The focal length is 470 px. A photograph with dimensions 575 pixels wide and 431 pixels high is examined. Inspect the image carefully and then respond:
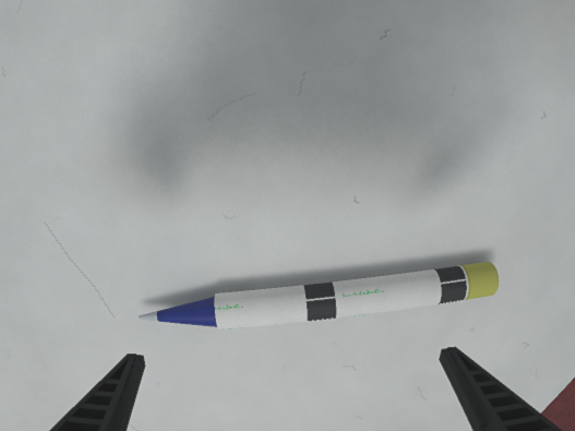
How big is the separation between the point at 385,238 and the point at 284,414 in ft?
0.333

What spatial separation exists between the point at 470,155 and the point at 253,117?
84 millimetres

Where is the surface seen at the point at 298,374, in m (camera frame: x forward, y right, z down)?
(0.205, 0.005, 0.072)

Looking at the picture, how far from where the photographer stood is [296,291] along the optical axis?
0.177 metres

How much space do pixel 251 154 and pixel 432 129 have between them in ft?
0.220

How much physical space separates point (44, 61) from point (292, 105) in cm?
9.0

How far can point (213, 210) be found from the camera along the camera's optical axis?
17.1 cm

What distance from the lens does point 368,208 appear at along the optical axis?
0.176 meters

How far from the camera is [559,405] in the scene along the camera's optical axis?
0.238m

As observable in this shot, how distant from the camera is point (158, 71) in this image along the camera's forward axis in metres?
0.150

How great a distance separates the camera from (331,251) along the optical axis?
0.597ft

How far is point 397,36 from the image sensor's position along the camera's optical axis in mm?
152

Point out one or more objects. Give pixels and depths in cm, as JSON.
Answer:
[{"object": "marker", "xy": [335, 298], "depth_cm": 17.5}]

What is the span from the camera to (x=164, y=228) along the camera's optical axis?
173 mm

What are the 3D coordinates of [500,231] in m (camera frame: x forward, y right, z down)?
(0.186, 0.090, 0.007)
